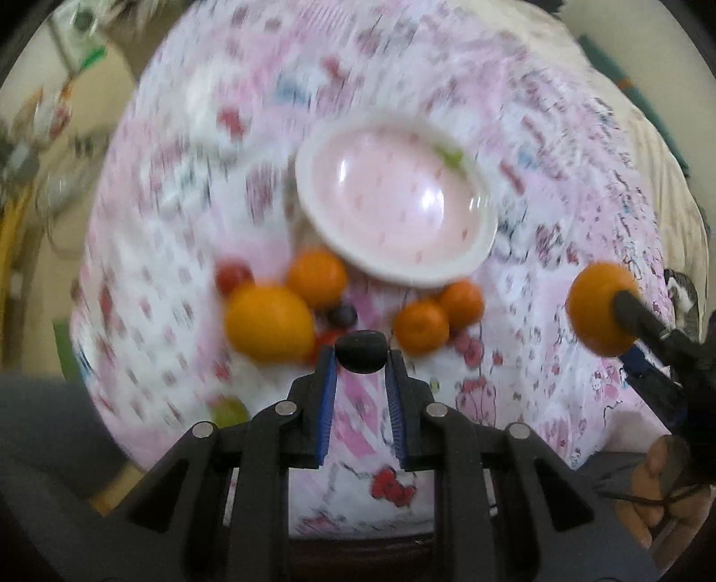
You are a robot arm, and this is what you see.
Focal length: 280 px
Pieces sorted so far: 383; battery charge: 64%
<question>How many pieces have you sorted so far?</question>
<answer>I have sorted 383 pieces so far.</answer>
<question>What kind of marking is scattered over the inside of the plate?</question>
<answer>Small dots or specks</answer>
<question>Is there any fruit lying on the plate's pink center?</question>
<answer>No, the pink center of the plate has no fruit on it.</answer>
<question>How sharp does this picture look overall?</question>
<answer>Soft and somewhat blurry</answer>
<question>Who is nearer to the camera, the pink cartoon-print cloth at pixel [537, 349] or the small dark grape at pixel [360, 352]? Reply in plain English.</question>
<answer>The small dark grape is closest.</answer>
